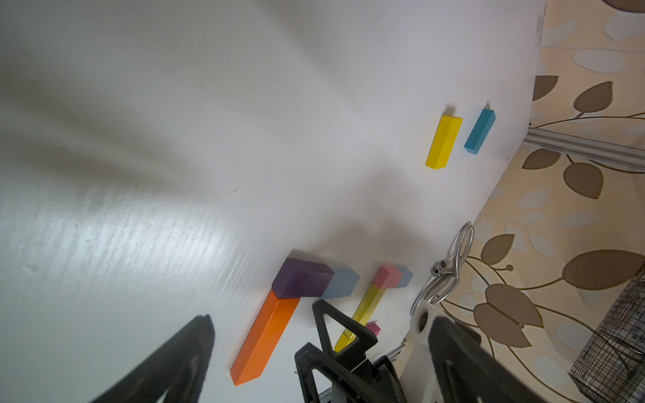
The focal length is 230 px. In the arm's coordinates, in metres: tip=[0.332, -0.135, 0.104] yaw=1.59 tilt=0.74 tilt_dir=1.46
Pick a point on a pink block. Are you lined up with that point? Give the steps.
Pink block: pixel (388, 276)
Spot straight below the gripper: (234, 226)
Error right in the image ≈ 0.194 m
Error up in the image ≈ -0.179 m
Image right, in the arm's axes = (cos(yaw), sin(yaw)) = (cos(1.59), sin(1.59)) = (-0.019, 1.000)
Image up, in the arm's axes = (-sin(yaw), cos(yaw)) = (-1.000, -0.019)
Move = error right × image right + error up × image up = 0.194 × (-0.019, 1.000) + (-0.179) × (-1.000, -0.019) = (0.175, 0.197) m
New position = tip + move = (0.332, -0.135) + (0.175, 0.197) = (0.507, 0.062) m
Length of the move = √(0.175² + 0.197²) = 0.264 m
Lined up (within 0.02 m)? 0.264 ≥ 0.02, so no
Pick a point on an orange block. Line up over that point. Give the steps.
Orange block: pixel (276, 311)
Spot straight below the gripper: (234, 226)
Error right in the image ≈ 0.014 m
Error up in the image ≈ -0.089 m
Image right, in the arm's axes = (cos(yaw), sin(yaw)) = (cos(1.59), sin(1.59)) = (-0.019, 1.000)
Image up, in the arm's axes = (-sin(yaw), cos(yaw)) = (-1.000, -0.019)
Move = error right × image right + error up × image up = 0.014 × (-0.019, 1.000) + (-0.089) × (-1.000, -0.019) = (0.089, 0.016) m
New position = tip + move = (0.332, -0.135) + (0.089, 0.016) = (0.421, -0.119) m
Length of the move = √(0.089² + 0.016²) = 0.090 m
Lined up to begin with (within 0.02 m)? 0.090 ≥ 0.02, so no
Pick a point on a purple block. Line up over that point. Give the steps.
Purple block: pixel (303, 277)
Spot straight below the gripper: (234, 226)
Error right in the image ≈ 0.043 m
Error up in the image ≈ -0.067 m
Image right, in the arm's axes = (cos(yaw), sin(yaw)) = (cos(1.59), sin(1.59)) = (-0.019, 1.000)
Image up, in the arm's axes = (-sin(yaw), cos(yaw)) = (-1.000, -0.019)
Move = error right × image right + error up × image up = 0.043 × (-0.019, 1.000) + (-0.067) × (-1.000, -0.019) = (0.066, 0.044) m
New position = tip + move = (0.332, -0.135) + (0.066, 0.044) = (0.398, -0.091) m
Length of the move = √(0.066² + 0.044²) = 0.079 m
Lined up to begin with (within 0.02 m)? 0.079 ≥ 0.02, so no
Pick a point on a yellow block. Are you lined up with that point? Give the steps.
Yellow block: pixel (448, 123)
Spot straight below the gripper: (234, 226)
Error right in the image ≈ 0.259 m
Error up in the image ≈ 0.023 m
Image right, in the arm's axes = (cos(yaw), sin(yaw)) = (cos(1.59), sin(1.59)) = (-0.019, 1.000)
Image up, in the arm's axes = (-sin(yaw), cos(yaw)) = (-1.000, -0.019)
Move = error right × image right + error up × image up = 0.259 × (-0.019, 1.000) + 0.023 × (-1.000, -0.019) = (-0.028, 0.259) m
New position = tip + move = (0.332, -0.135) + (-0.028, 0.259) = (0.304, 0.124) m
Length of the move = √((-0.028)² + 0.259²) = 0.261 m
Lined up (within 0.02 m)? 0.261 ≥ 0.02, so no
